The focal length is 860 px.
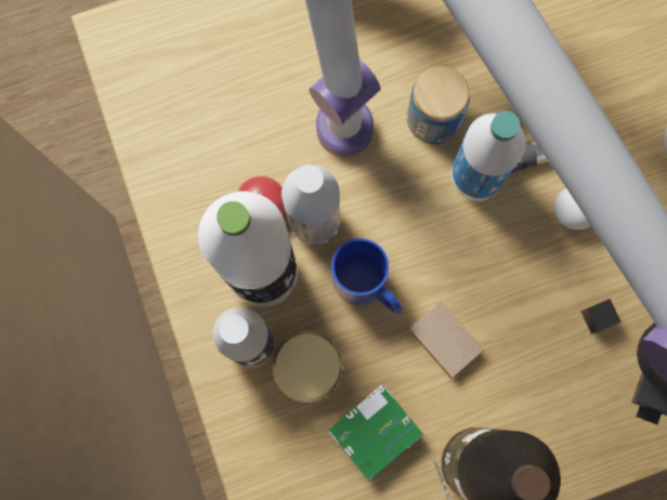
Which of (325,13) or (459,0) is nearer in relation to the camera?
(459,0)

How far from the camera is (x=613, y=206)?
0.518m

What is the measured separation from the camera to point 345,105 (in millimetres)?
956

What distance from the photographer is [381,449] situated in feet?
3.330

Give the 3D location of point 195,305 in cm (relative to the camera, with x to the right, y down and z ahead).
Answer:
(-17.4, 7.0, 108.0)

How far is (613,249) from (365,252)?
0.553 m

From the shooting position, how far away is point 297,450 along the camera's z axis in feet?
3.428

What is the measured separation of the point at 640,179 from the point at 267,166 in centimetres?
65.6

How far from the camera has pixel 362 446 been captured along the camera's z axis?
101.6 cm

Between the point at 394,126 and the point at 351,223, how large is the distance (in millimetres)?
143

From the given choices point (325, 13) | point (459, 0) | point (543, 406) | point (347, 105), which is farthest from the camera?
point (543, 406)

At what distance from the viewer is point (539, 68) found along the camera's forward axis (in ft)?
1.642

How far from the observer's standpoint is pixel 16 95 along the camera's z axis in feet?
7.014

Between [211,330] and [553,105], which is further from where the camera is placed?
[211,330]

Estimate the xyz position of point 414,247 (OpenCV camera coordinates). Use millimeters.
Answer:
(103, -3, 1091)

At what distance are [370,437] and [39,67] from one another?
1534mm

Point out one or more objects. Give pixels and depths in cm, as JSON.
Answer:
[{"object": "box", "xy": [445, 340], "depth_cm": 104.7}, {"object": "can", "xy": [308, 367], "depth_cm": 102.9}, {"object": "jar", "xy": [437, 105], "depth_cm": 102.4}, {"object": "bottle", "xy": [487, 156], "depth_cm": 95.2}]

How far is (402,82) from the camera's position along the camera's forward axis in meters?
1.134
